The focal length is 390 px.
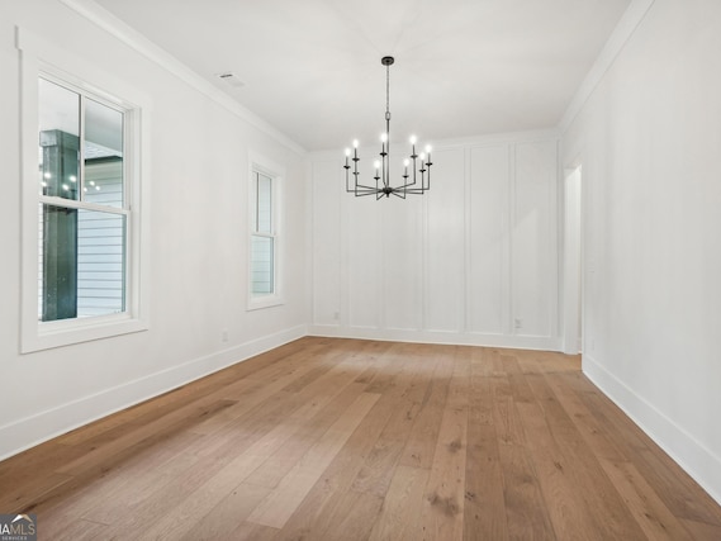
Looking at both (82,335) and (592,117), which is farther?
(592,117)

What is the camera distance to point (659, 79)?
7.92 ft

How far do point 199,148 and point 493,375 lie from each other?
12.0 ft

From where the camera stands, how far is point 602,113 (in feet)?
11.3

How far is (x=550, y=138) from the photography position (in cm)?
512

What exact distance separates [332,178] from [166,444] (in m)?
4.51

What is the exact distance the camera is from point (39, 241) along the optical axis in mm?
2450

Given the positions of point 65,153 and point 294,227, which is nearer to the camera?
point 65,153

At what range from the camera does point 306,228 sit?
20.3ft

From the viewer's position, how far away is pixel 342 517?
1.67 meters

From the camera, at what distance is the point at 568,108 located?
14.6 feet

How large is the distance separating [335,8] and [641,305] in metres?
2.94

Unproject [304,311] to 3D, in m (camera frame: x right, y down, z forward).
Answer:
(-0.87, 0.63, 6.13)

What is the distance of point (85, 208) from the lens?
2.77m

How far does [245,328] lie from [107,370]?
69.9 inches

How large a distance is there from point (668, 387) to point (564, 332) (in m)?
2.71

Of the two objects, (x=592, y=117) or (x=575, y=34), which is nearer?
(x=575, y=34)

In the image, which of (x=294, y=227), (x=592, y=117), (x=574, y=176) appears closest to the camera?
(x=592, y=117)

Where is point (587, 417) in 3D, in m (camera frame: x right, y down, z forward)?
(1.63, 1.06, 2.81)

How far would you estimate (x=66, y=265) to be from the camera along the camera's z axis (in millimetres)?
2669

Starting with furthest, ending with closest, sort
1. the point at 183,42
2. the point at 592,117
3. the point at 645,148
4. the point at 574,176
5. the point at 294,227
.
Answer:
the point at 294,227, the point at 574,176, the point at 592,117, the point at 183,42, the point at 645,148

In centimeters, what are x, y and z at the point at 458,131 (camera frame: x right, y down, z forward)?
(128, -183, 516)

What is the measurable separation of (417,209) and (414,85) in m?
2.05
